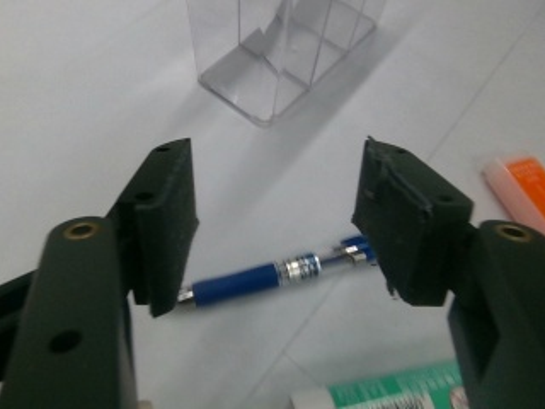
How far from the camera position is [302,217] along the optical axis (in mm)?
192

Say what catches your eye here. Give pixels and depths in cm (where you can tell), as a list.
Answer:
- blue pen [249,278]: 16.7 cm
- clear container [286,51]

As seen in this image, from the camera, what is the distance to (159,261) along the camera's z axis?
0.084 metres

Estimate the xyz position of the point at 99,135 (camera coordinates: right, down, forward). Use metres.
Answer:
(-0.099, -0.039, 0.206)

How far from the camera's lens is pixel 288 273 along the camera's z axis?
6.70 inches

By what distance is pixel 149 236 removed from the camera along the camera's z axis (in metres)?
0.081

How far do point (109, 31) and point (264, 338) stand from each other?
0.222 m

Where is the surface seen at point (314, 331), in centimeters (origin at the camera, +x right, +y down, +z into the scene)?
(1.9, 5.7, 16.8)

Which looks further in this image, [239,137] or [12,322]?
[239,137]

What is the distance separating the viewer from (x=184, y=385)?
15.3 centimetres

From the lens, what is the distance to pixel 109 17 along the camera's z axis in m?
0.251

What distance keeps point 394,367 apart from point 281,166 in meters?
0.112

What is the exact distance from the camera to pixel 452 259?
8.7 cm

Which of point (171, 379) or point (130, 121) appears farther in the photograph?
point (130, 121)

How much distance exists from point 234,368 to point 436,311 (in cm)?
9.7

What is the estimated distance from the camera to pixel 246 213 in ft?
0.626

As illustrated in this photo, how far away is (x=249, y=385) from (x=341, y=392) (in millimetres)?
40

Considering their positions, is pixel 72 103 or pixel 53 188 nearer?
pixel 53 188
